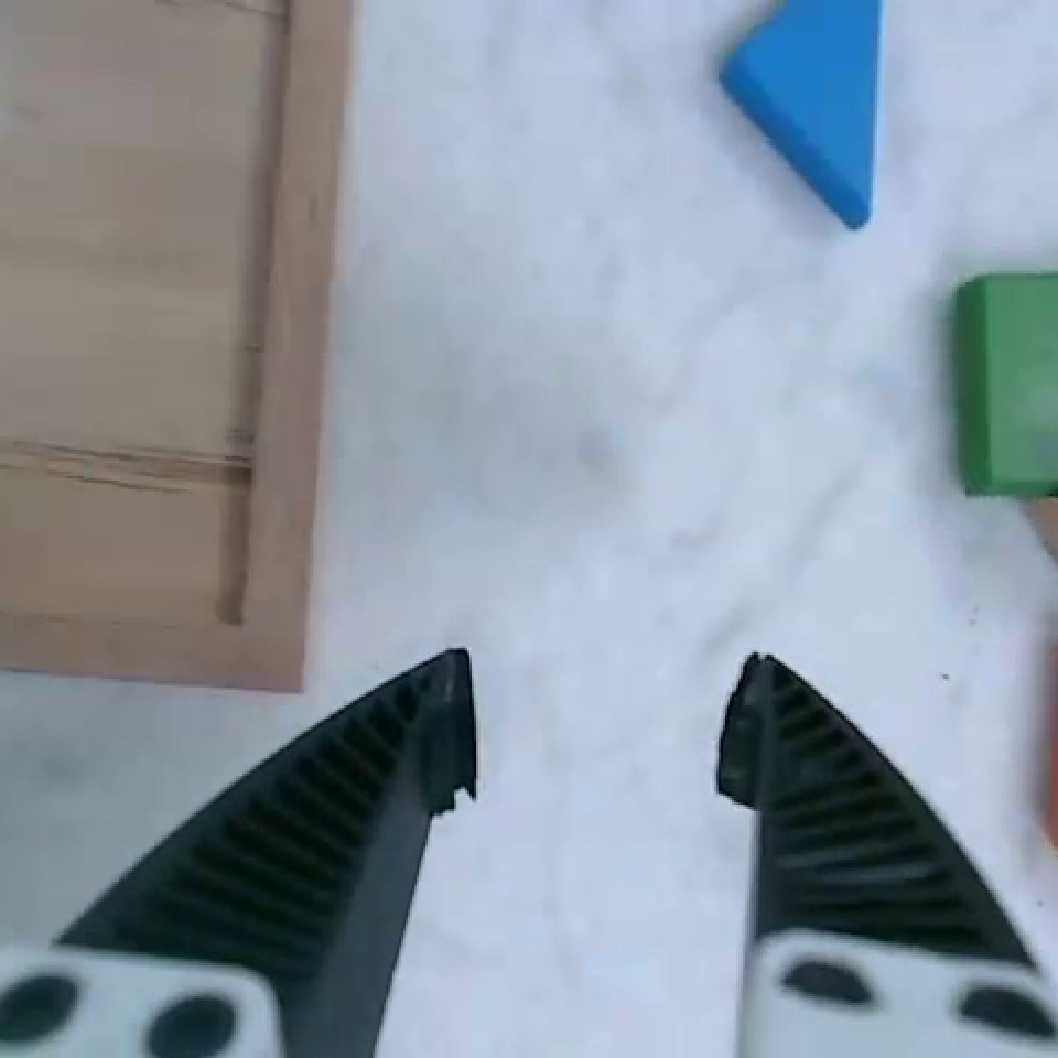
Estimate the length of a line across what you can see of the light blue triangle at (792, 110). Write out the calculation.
Actual size ~ 2.1 cm
Edge pixels: (739, 107), (876, 115)
Size in the image = sqrt((876 - 739)**2 + (115 - 107)**2) = 137 px
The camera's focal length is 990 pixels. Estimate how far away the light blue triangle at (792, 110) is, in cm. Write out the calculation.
Depth = focal length * actual size / size in the image = 990 * 2.1 / 137 = 15.2 cm
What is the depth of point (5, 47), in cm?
15.7
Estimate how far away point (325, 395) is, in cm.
16.0
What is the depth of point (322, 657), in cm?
16.2
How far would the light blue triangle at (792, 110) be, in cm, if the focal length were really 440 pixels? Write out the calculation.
Depth = focal length * actual size / size in the image = 440 * 2.1 / 137 = 6.7 cm
